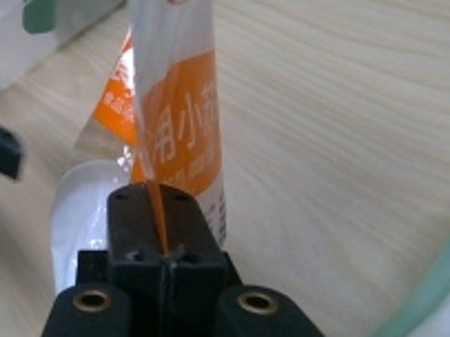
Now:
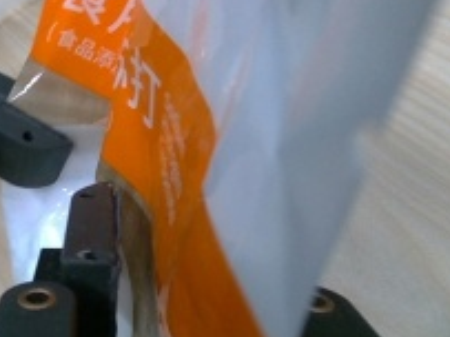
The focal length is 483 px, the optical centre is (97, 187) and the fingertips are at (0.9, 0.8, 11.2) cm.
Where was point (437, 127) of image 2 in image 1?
[352, 148]
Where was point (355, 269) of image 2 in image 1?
[289, 263]
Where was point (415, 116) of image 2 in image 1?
[335, 141]
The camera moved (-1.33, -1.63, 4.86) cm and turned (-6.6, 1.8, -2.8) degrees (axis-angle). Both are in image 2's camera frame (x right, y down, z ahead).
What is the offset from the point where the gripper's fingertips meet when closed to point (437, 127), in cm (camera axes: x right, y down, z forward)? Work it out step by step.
Match in image 1: (352, 148)
Lens distortion: small
Corrected for the turn = (352, 148) rotated by (6.6, -1.8, 2.8) degrees = (339, 105)
Parallax in x = 339 - 437 = -98 px
Pixels from centre = 339 - 97 = 242 px
Depth = (focal length * move right - pixels from centre * move ahead) / parallax = (483 * (-1.33) - 242 * 4.86) / (-98) = (-642.39 - 1176.12) / (-98) = -1818.51 / (-98) = 18.6 cm
Right of the camera = (x - centre x) * depth / focal length = (437 - 97) * 18.6 / 483 = 13.1 cm
Down from the camera = (y - centre y) * depth / focal length = (127 - 187) * 18.6 / 483 = -2.3 cm
From the fingertips = (right, down, depth) - fingertips = (13.1, -2.3, 18.6) - (0.9, 0.8, 11.2) = (12.2, -3.1, 7.4) cm
Would the fingertips close on that exact spot? no
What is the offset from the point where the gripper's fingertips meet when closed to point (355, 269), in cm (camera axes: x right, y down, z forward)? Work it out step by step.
Match in image 1: (289, 263)
Lens distortion: small
Corrected for the turn = (289, 263) rotated by (6.6, -1.8, 2.8) degrees = (267, 215)
Parallax in x = 267 - 355 = -88 px
Pixels from centre = 267 - 97 = 170 px
Depth = (focal length * move right - pixels from centre * move ahead) / parallax = (483 * (-1.33) - 170 * 4.86) / (-88) = (-642.39 - 826.2) / (-88) = -1468.59 / (-88) = 16.7 cm
Right of the camera = (x - centre x) * depth / focal length = (355 - 97) * 16.7 / 483 = 8.9 cm
Down from the camera = (y - centre y) * depth / focal length = (269 - 187) * 16.7 / 483 = 2.8 cm
From the fingertips = (right, down, depth) - fingertips = (8.9, 2.8, 16.7) - (0.9, 0.8, 11.2) = (8.0, 2.0, 5.5) cm
Would the fingertips close on that exact spot? no
